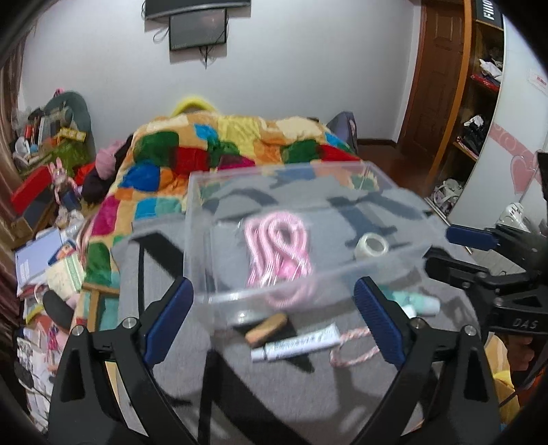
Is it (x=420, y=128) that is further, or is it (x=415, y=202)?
(x=420, y=128)

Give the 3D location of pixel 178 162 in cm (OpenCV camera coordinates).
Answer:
(-29.8, -18.4, 59.4)

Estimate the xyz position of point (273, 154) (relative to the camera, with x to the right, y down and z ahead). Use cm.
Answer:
(-0.3, -25.1, 76.8)

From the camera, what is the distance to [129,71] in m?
0.931

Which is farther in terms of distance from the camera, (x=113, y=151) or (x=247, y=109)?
(x=247, y=109)

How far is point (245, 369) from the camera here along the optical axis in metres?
0.149

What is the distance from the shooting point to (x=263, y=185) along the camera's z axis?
0.261 metres

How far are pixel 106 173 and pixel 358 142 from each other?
2.208 meters

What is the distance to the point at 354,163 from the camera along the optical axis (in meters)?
0.279

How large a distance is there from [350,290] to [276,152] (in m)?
0.672

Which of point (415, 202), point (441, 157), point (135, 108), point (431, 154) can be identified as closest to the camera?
point (415, 202)

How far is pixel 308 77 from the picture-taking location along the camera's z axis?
1421 millimetres

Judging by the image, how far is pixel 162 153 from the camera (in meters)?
0.560

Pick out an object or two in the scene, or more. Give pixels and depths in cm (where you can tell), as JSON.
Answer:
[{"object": "wooden door", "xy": [435, 75]}, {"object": "clear plastic bin", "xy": [205, 191]}, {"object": "pink-white cord", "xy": [352, 360]}, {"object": "grey blanket", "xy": [308, 393], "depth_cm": 13.4}, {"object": "white tube", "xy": [294, 346], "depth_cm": 15.7}, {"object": "patchwork quilt", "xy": [223, 150], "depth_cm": 70.2}]

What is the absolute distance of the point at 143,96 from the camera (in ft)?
3.664

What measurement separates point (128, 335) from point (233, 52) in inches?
65.72

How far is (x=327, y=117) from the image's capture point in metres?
1.739

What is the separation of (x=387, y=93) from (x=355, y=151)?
2.865ft
